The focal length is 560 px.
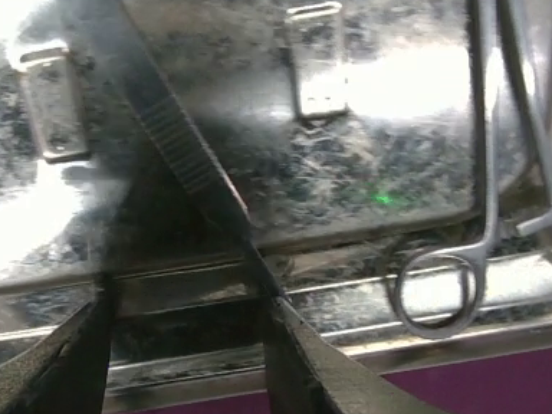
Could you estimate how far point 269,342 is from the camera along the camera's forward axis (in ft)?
0.44

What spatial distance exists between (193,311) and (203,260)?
0.01 metres

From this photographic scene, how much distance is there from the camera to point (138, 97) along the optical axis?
125 mm

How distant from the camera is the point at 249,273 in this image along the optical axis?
0.482ft

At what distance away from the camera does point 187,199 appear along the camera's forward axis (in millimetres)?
136

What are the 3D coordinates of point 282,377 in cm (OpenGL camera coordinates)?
(0.1, -3.4, -11.2)

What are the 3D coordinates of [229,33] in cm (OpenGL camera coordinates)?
(-1.0, 3.8, -12.2)

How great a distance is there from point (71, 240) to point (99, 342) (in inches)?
1.06

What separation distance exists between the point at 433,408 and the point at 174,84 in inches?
3.32

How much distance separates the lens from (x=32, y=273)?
138mm

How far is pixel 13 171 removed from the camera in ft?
0.42

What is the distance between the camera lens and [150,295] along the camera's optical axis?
14.5 cm

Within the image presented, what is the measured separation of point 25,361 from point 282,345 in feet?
0.16

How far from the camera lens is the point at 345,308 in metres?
0.15

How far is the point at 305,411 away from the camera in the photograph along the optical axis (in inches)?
3.50

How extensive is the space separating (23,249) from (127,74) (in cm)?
5.2

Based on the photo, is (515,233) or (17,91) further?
(515,233)

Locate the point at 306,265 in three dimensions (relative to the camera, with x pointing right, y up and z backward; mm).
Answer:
(8, -15, -148)

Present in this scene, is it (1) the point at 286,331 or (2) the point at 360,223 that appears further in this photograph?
(2) the point at 360,223

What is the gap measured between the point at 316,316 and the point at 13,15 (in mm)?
105

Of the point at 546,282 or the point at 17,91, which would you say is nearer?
the point at 17,91
